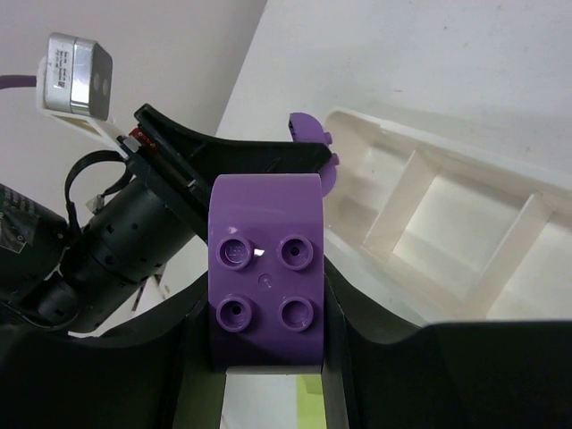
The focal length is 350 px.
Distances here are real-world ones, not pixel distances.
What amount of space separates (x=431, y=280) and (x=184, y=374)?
227 millimetres

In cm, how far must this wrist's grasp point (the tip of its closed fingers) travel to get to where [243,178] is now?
4.9

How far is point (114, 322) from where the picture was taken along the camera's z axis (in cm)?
75.7

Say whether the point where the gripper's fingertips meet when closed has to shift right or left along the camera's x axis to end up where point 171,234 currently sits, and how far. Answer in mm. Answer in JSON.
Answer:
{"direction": "left", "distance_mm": 68}

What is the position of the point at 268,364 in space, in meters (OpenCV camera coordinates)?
(-0.006, 0.043, 0.103)

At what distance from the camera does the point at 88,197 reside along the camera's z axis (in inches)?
25.47

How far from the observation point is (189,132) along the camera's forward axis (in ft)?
0.650

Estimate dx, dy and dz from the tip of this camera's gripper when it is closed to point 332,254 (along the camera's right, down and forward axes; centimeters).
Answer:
(4.9, 1.8, 20.3)

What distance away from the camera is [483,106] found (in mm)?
266

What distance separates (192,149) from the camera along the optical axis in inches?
7.93

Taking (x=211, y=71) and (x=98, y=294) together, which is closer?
(x=98, y=294)

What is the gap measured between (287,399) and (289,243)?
30.2cm

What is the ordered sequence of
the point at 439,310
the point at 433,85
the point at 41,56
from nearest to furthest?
the point at 439,310 → the point at 433,85 → the point at 41,56

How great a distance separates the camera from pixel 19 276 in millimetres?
188

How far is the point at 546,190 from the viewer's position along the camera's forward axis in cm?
17.7

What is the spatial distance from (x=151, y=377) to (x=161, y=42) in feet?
2.273

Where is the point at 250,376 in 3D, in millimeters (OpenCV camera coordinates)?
(-42, 182, 401)

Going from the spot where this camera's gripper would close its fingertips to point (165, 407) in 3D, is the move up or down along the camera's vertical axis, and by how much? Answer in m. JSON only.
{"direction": "down", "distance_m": 0.016}

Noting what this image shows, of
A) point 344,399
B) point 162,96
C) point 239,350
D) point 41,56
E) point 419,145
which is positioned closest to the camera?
point 344,399

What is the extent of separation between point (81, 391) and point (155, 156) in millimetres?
173

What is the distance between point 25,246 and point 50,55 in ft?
0.339

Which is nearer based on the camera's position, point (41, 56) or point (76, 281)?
point (76, 281)

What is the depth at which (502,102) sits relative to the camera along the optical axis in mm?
255

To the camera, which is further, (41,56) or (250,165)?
(41,56)

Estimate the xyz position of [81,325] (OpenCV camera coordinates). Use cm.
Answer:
(-13.3, 7.0, 22.6)

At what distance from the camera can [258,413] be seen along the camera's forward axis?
0.377 metres

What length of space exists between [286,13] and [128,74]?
293mm
